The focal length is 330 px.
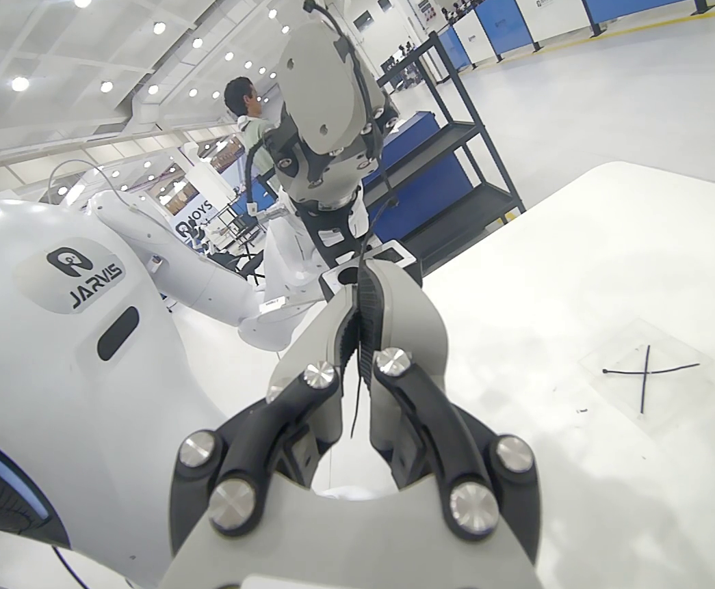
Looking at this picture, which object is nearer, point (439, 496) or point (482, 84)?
point (439, 496)

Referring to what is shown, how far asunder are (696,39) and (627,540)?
3.444 meters

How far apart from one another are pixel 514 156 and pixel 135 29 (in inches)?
199.86

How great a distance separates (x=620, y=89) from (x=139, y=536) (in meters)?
3.330

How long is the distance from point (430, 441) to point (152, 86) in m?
7.285

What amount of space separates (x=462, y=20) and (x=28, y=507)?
6.705 m

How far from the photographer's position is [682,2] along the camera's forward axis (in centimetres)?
242.8

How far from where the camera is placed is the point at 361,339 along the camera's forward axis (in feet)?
0.398

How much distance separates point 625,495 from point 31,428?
53.1 centimetres

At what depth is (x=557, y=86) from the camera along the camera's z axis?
9.752 ft

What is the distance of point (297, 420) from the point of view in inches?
3.14

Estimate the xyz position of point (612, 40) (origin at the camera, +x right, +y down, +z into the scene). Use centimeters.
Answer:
(250.0, -248.3, 299.0)

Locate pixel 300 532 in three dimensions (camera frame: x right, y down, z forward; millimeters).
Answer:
(-10, 43, 58)

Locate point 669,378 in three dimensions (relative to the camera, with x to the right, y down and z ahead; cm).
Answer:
(35.0, 9.5, 35.8)

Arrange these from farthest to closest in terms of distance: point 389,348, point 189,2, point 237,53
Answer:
point 237,53
point 189,2
point 389,348

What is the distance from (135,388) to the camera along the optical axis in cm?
31.7

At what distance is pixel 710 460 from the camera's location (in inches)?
11.33

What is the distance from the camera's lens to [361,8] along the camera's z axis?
553.2 cm

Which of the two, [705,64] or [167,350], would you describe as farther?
[705,64]

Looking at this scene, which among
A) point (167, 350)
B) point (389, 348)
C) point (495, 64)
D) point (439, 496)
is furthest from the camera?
point (495, 64)

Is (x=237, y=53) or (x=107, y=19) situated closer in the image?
(x=107, y=19)

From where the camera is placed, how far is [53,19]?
117.27 inches

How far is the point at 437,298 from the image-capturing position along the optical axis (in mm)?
728
